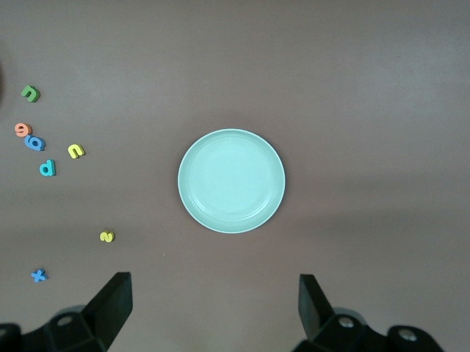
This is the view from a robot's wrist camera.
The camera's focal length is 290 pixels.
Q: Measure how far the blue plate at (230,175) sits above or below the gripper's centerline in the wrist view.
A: up 0.7 inches
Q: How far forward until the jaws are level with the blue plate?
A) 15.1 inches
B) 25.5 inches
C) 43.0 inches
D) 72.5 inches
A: A
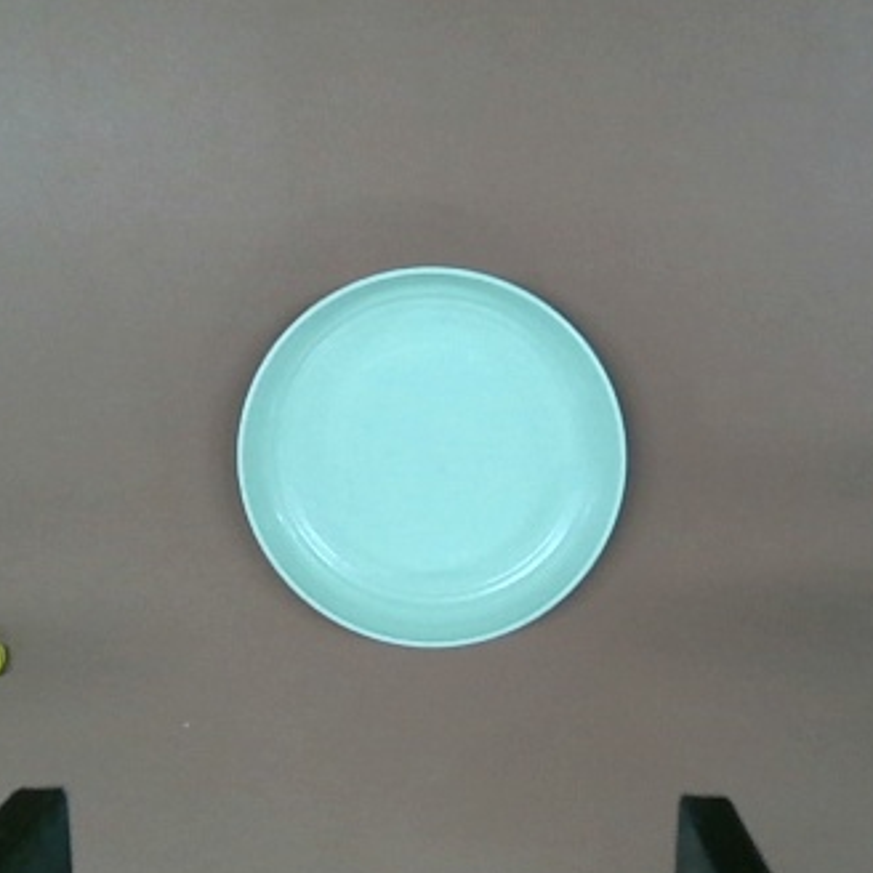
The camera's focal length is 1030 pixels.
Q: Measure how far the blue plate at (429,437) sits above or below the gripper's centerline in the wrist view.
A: up 0.7 inches
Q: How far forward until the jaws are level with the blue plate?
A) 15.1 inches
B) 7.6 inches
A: A
